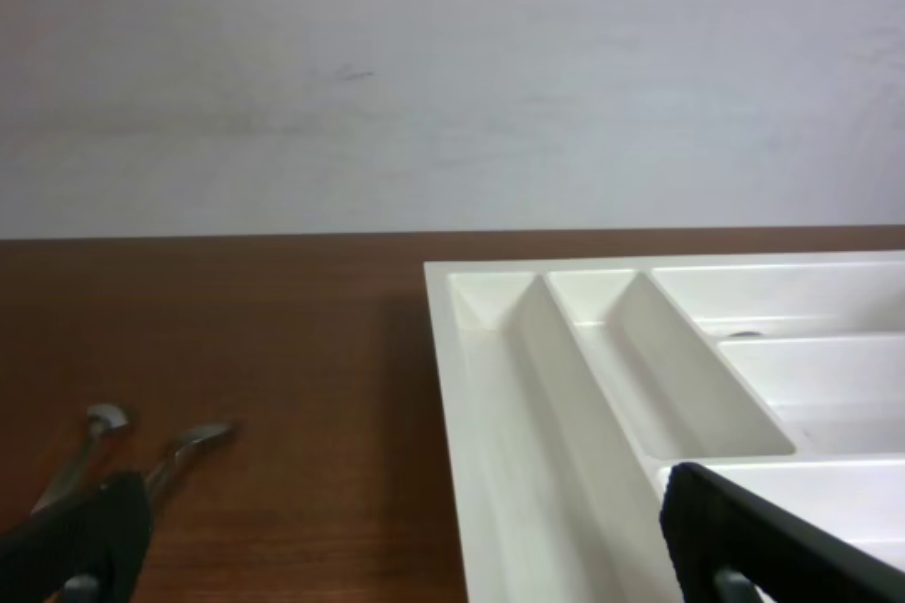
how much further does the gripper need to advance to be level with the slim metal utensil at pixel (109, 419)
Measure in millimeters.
Counting only the direction the gripper points, the slim metal utensil at pixel (109, 419) is ahead of the jaw tips by 210 millimetres.
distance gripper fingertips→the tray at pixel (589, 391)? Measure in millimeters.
From the end effector fingertips to the tray at pixel (589, 391) it is 249 millimetres.
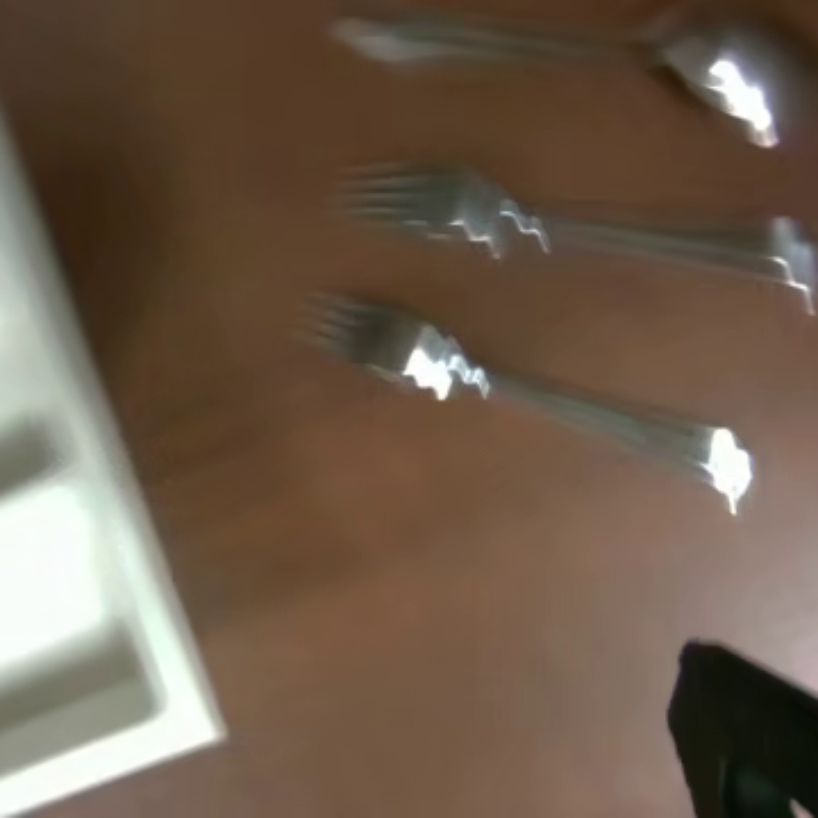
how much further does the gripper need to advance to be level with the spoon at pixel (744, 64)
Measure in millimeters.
Counting only the direction the gripper points, the spoon at pixel (744, 64) is ahead of the jaw tips by 247 millimetres.
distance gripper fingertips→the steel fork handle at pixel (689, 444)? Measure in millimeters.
From the end effector fingertips to the steel fork handle at pixel (689, 444) it is 247 millimetres.
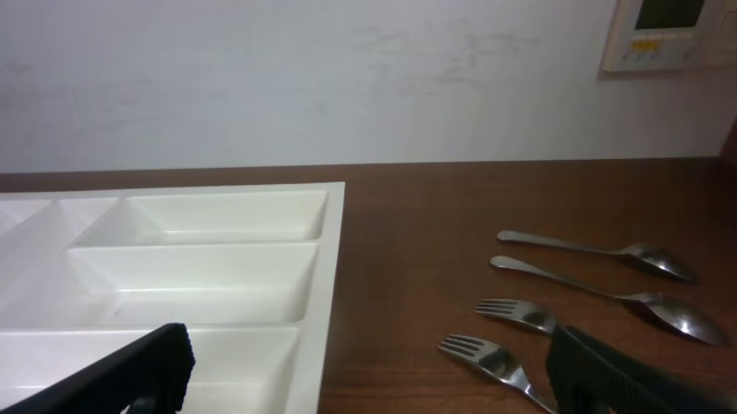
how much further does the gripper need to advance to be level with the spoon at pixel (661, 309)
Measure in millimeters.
Counting only the direction the gripper points, the spoon at pixel (661, 309) is ahead of the jaw tips by 176 millimetres.
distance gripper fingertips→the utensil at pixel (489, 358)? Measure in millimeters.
From the end effector fingertips to the utensil at pixel (489, 358) it is 216 millimetres.
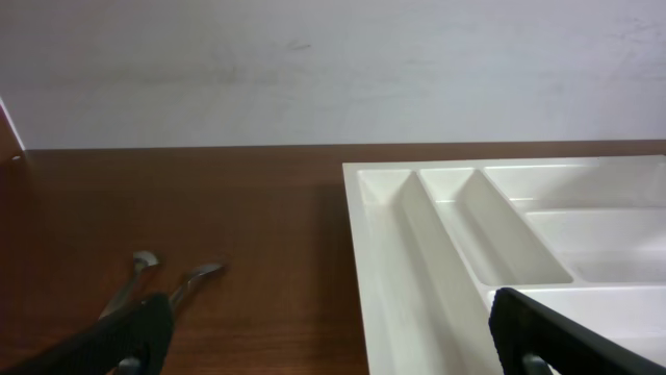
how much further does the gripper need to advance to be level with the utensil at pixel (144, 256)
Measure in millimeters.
Counting only the direction the gripper points, the utensil at pixel (144, 256) is ahead of the jaw tips by 216 millimetres.
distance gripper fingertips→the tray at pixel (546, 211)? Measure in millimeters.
From the end effector fingertips to the tray at pixel (546, 211) it is 345 millimetres.
